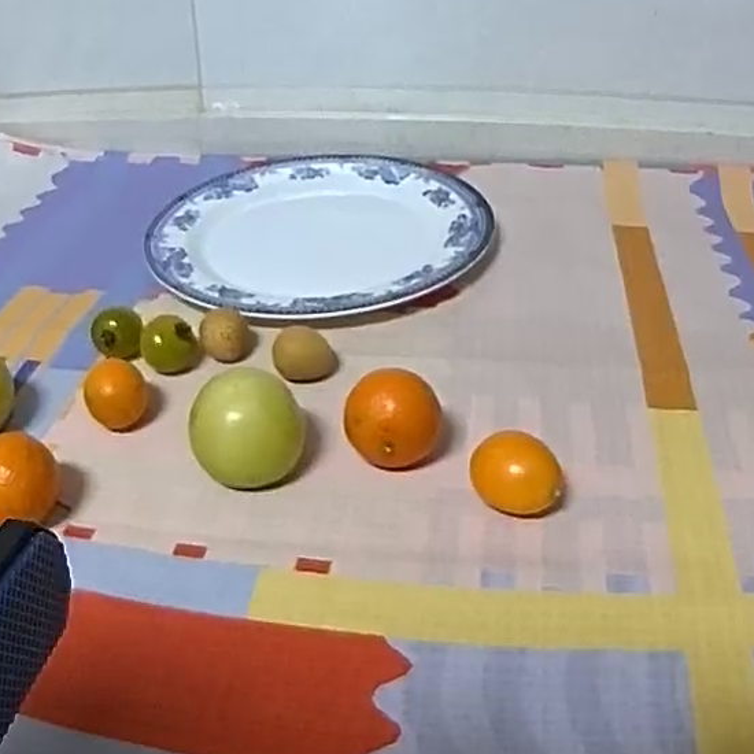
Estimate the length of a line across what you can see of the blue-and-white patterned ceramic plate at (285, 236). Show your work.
Real size ≈ 21.8 cm
Edge pixels: (146, 238), (494, 238)
Size in the image = 494 - 146 = 348 px
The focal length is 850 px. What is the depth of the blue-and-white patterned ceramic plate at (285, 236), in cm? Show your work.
Depth = focal length * real size / size in the image = 850 * 21.8 / 348 = 53.2 cm
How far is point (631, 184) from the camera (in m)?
0.602
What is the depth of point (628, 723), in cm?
24.0
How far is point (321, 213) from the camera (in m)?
0.565
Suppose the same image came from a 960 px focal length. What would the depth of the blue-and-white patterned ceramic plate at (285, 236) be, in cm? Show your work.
Depth = focal length * real size / size in the image = 960 * 21.8 / 348 = 60.1 cm
